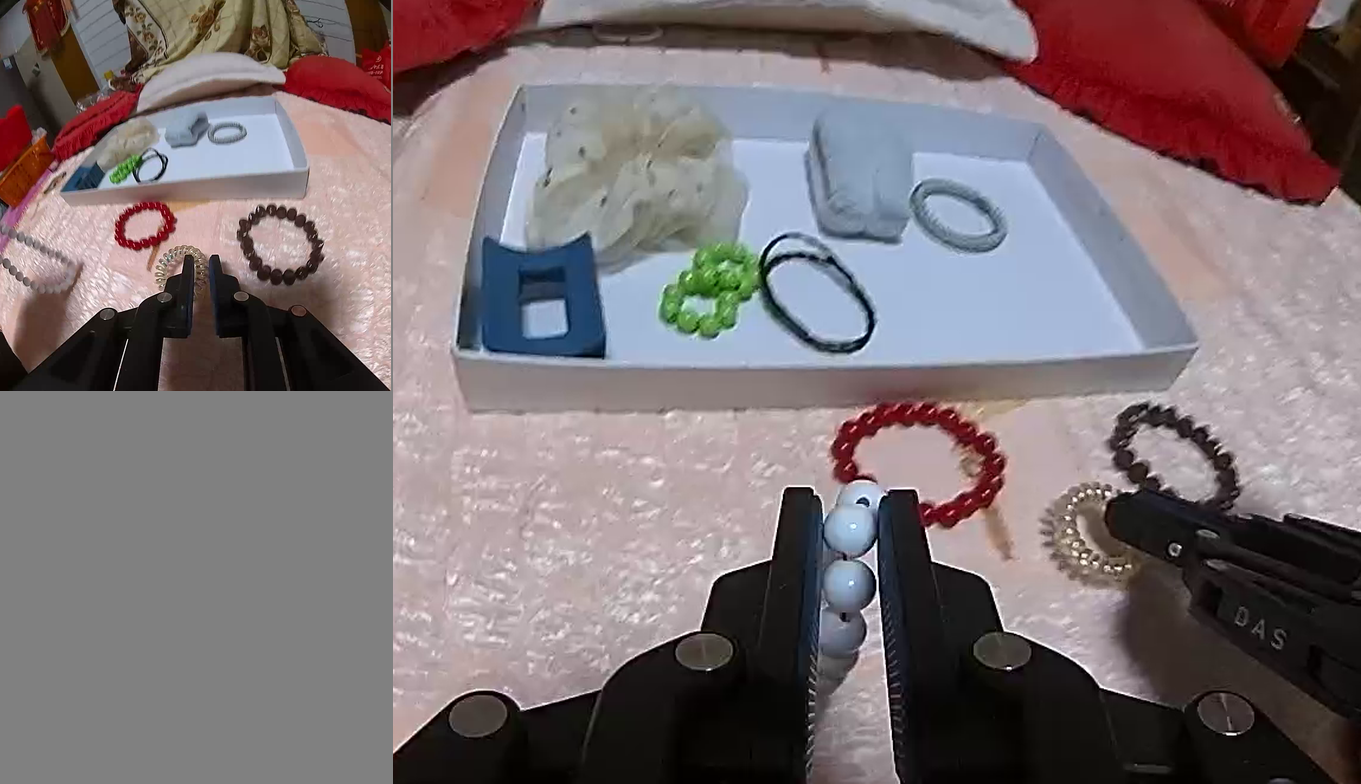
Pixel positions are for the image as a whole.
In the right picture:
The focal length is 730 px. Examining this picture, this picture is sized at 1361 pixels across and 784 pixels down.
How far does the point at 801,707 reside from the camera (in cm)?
7.7

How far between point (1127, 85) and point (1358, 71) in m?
0.831

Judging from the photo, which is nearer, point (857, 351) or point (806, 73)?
point (857, 351)

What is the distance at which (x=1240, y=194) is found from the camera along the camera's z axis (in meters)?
0.566

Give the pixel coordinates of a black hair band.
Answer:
[818, 307]

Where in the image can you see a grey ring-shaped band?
(958, 214)

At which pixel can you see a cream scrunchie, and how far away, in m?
(637, 184), 0.304 m

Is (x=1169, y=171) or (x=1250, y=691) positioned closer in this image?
(x=1250, y=691)

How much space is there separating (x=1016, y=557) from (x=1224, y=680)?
0.346 ft

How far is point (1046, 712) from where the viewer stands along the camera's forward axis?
0.238ft

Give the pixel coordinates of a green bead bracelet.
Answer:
(709, 286)

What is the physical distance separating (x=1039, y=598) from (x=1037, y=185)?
0.297 m

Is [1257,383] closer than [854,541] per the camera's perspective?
No

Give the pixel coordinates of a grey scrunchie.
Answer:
[861, 175]

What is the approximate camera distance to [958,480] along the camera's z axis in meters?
0.294

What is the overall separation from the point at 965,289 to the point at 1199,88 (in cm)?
38.0

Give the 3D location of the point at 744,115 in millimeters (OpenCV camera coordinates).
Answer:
(-77, -163, 404)

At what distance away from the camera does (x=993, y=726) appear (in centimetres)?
7.5

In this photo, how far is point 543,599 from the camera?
214 mm

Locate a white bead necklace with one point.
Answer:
(848, 582)

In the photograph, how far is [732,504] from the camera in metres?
0.258

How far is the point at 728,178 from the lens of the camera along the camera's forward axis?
1.184 feet

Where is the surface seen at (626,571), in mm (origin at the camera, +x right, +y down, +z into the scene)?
(-83, 61, 230)
